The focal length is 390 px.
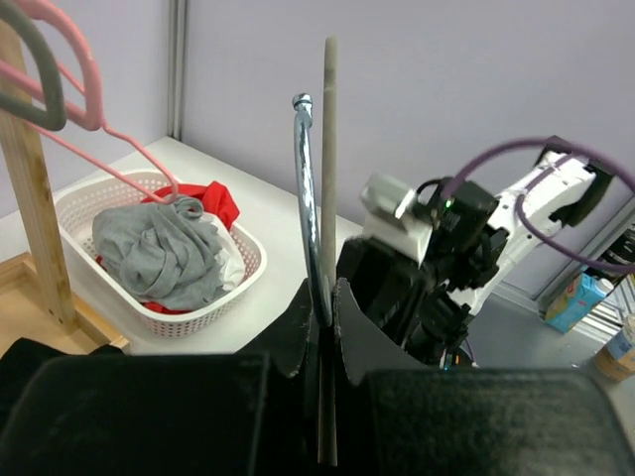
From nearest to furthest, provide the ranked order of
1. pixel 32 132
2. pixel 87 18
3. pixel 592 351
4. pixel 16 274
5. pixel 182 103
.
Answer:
1. pixel 32 132
2. pixel 16 274
3. pixel 87 18
4. pixel 592 351
5. pixel 182 103

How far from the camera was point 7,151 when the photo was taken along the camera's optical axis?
386mm

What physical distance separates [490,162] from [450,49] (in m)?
0.24

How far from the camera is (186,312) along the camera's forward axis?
1.940 ft

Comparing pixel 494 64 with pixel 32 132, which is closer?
pixel 32 132

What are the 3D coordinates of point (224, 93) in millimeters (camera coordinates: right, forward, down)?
(-238, 939, -353)

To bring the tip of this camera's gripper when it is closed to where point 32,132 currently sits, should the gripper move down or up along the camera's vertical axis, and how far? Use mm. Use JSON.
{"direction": "up", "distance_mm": 121}

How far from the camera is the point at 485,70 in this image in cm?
70.6

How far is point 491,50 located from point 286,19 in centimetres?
40.8

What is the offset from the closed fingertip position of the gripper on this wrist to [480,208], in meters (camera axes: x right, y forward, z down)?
(0.141, 0.197, -0.046)

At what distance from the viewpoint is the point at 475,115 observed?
754 mm

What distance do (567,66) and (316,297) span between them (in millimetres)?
754

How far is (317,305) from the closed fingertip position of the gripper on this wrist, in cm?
3.9

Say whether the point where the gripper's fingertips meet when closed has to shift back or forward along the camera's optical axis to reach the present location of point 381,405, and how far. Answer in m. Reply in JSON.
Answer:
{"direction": "back", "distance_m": 0.117}

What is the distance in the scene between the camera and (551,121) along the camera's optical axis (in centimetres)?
71.1

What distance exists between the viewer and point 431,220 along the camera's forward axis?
12.64 inches

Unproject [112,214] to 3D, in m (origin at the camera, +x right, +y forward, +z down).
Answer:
(-0.345, 0.632, -0.039)

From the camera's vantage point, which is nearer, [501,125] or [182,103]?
[501,125]

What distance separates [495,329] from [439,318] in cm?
27.3

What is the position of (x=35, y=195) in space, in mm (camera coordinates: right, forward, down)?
(-304, 405, -45)

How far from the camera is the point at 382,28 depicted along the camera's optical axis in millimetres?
733

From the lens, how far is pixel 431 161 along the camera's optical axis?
83.7 cm

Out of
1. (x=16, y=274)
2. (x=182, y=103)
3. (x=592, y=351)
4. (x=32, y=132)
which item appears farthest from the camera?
(x=182, y=103)

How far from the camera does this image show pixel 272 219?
896 millimetres

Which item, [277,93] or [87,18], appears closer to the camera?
[87,18]

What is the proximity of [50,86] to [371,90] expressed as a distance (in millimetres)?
680

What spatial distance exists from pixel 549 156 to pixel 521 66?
0.26 m
